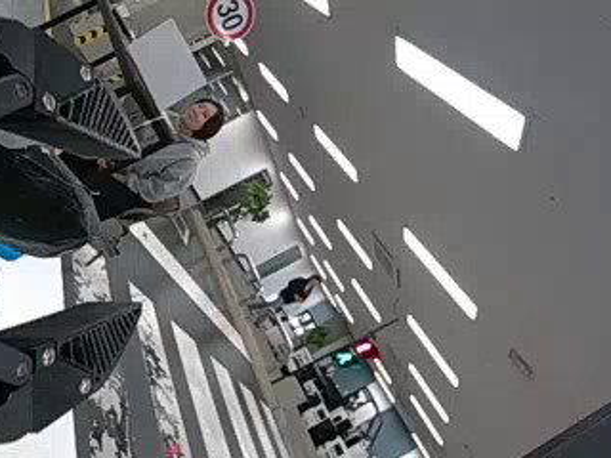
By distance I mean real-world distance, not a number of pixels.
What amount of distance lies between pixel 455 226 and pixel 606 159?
1.82 m

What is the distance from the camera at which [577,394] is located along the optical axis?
3.37 metres

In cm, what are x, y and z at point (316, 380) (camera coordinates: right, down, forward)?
(20.3, 316.2, 866.3)

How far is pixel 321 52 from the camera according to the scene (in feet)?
15.16

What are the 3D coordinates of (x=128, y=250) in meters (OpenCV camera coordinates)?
(-1.582, 0.197, 3.607)

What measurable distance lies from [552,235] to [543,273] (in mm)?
418

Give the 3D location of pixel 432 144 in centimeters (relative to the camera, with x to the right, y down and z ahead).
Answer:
(106.3, -71.8, 356.8)

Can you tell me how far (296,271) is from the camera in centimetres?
920.8

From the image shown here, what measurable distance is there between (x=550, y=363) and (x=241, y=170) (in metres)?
6.76

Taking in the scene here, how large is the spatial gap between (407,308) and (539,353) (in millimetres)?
2966

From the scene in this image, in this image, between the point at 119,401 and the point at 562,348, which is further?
the point at 562,348

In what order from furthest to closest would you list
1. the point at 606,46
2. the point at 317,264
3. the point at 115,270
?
the point at 317,264 → the point at 115,270 → the point at 606,46

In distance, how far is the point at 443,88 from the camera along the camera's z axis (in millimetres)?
2938

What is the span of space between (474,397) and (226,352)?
133.74 inches

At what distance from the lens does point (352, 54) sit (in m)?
4.06

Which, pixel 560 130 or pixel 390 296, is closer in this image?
pixel 560 130

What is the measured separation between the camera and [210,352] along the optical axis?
4537 mm

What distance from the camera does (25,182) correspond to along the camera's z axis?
0.554ft

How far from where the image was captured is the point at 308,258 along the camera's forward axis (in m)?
9.22

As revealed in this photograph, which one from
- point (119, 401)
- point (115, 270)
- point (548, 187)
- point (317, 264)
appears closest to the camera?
point (119, 401)

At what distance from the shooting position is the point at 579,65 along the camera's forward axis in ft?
6.61

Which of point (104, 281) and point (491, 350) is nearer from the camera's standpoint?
point (104, 281)

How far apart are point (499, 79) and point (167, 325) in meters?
3.12
